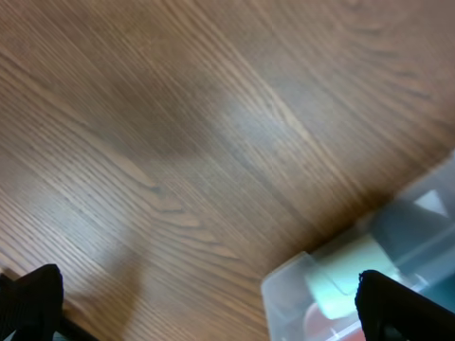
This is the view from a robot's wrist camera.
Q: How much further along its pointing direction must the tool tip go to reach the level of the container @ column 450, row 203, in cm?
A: Still 24.4 centimetres.
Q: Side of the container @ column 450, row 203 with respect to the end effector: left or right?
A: I'd say right.
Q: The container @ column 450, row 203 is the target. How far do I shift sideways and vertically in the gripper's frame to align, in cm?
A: It's 28.7 centimetres right and 12.4 centimetres down in the gripper's frame.
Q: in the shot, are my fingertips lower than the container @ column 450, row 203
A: Yes.
